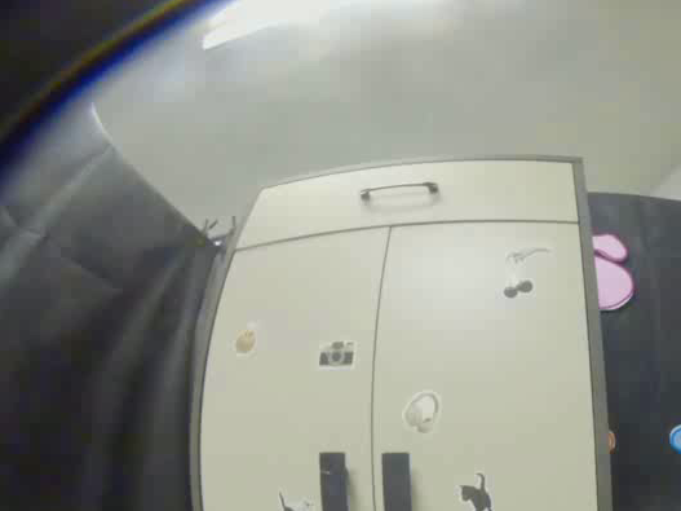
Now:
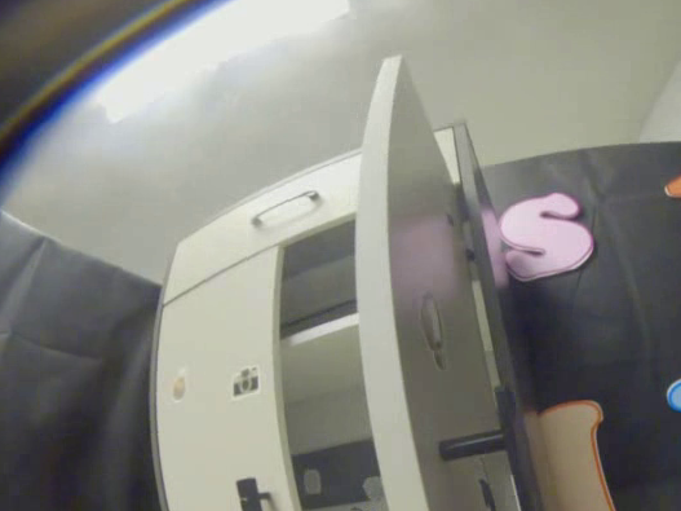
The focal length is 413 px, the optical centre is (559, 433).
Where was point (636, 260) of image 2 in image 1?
[665, 312]
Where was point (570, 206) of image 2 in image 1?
[619, 250]
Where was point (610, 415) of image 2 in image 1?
[621, 445]
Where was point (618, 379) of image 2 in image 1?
[632, 414]
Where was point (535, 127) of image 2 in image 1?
[589, 156]
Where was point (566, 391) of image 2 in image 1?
hidden
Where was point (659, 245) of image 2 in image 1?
out of view
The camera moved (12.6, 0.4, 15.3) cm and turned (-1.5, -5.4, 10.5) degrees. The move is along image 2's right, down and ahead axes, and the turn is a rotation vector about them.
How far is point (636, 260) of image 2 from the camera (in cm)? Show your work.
Match in image 1: (665, 312)
Lens distortion: too large to triangulate
Depth by eye ≈ 73.2 cm
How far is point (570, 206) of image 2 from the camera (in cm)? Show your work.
Match in image 1: (619, 250)
Lens distortion: too large to triangulate
Depth by eye ≈ 76.4 cm
